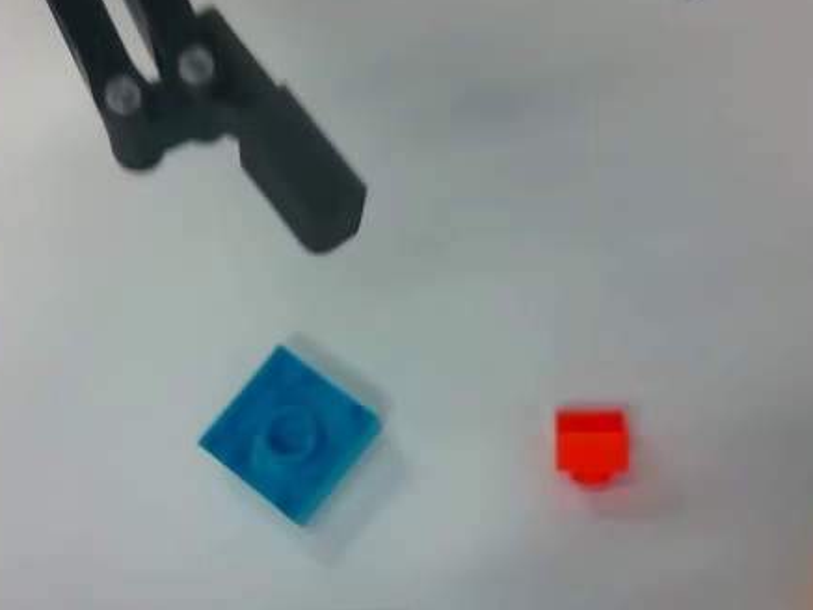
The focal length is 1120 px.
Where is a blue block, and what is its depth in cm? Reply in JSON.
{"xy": [291, 432], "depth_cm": 26.5}
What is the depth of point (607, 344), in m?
0.267
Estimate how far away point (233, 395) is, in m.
0.280
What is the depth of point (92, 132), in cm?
31.4
